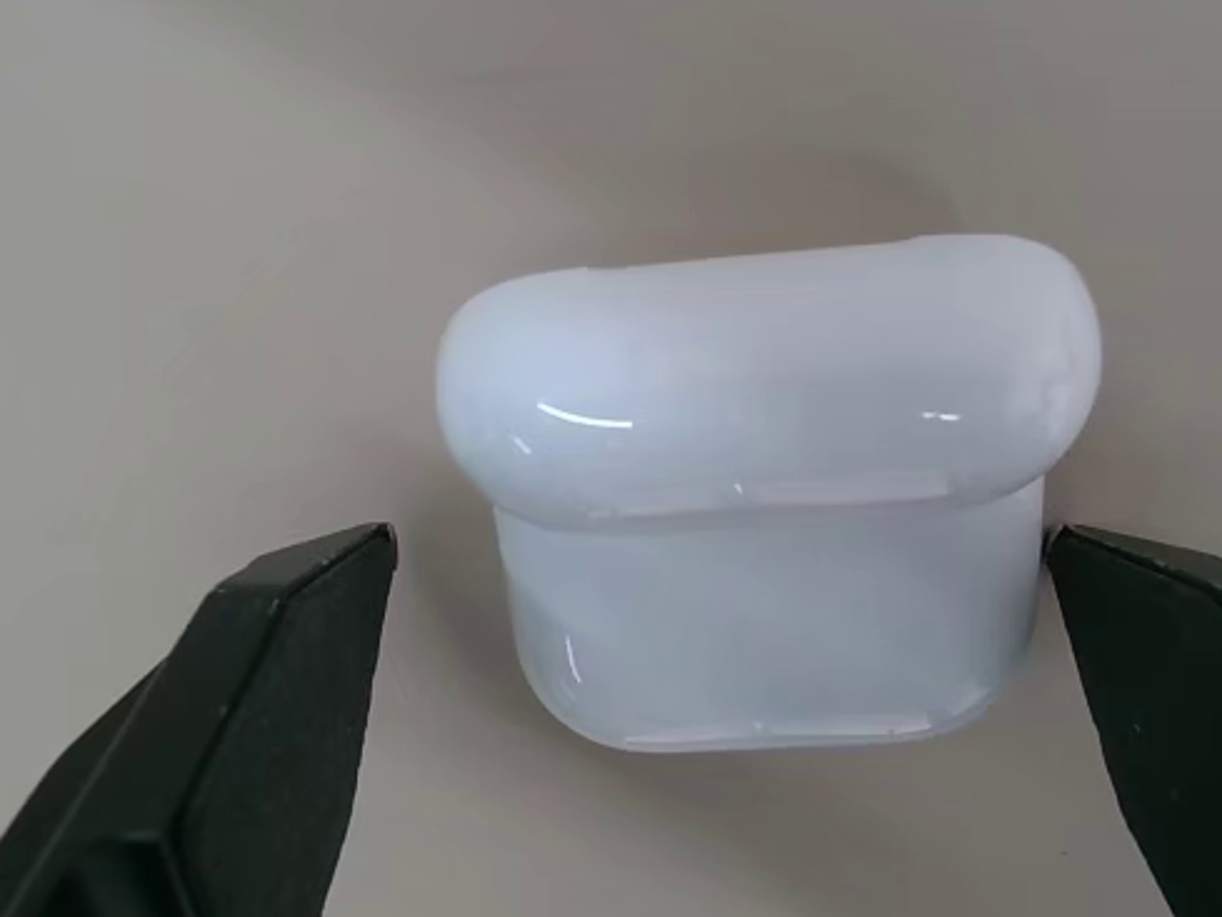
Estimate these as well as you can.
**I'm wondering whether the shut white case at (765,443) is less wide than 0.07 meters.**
yep

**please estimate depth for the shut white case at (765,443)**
around 7.3 centimeters

